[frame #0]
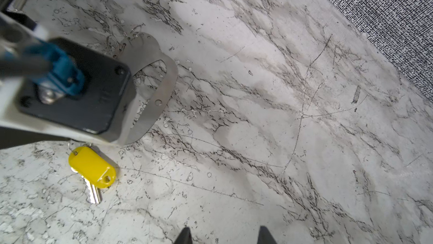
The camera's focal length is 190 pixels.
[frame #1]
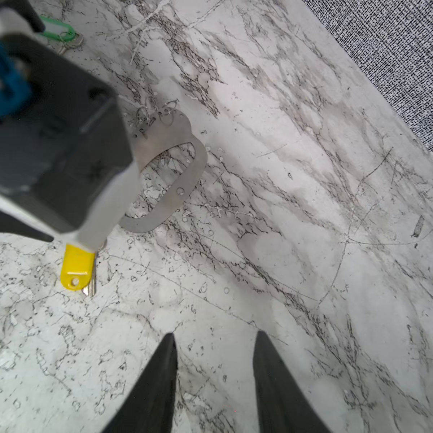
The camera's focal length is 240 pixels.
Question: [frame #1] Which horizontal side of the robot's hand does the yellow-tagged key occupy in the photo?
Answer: left

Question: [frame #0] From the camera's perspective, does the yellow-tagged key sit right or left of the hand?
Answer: left

